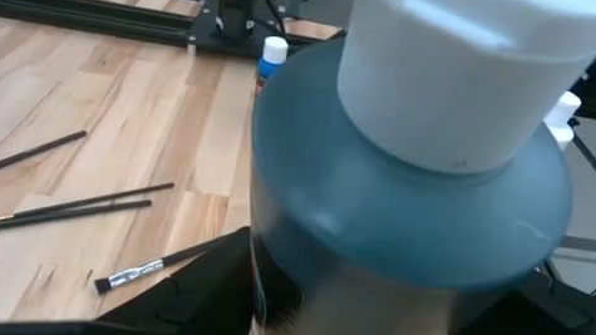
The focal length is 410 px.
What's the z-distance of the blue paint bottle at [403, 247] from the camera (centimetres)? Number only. 4.9
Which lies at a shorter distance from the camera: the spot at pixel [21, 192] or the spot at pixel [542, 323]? spot at pixel [542, 323]
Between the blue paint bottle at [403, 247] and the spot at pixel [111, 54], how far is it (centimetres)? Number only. 61.1
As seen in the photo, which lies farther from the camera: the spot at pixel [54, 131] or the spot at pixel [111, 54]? spot at pixel [111, 54]
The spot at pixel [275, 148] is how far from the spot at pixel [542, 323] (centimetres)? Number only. 5.1
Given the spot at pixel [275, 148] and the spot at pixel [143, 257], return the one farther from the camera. spot at pixel [143, 257]
